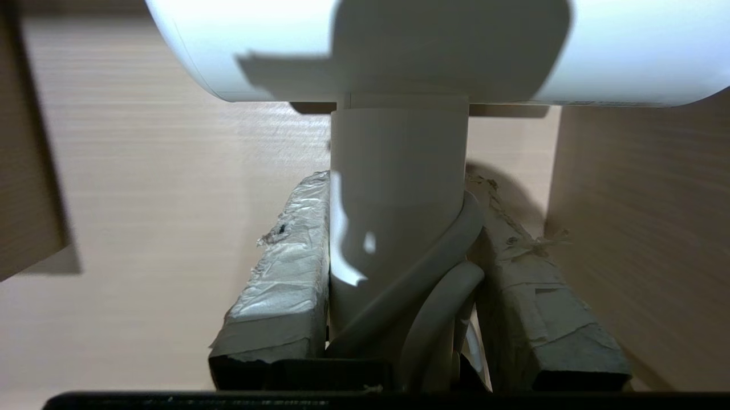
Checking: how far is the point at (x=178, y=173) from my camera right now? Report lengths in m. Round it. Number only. 0.18
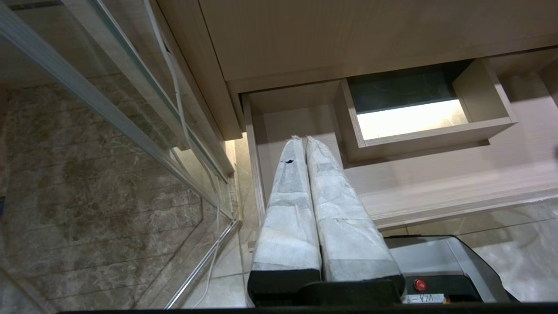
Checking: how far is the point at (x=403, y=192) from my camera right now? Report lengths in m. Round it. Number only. 0.77
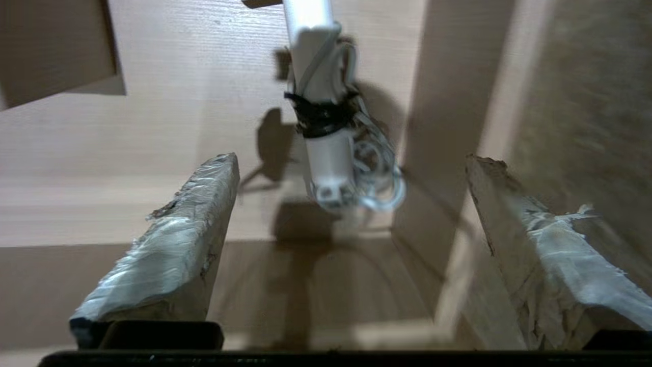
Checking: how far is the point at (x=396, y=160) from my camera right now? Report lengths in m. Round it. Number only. 0.30
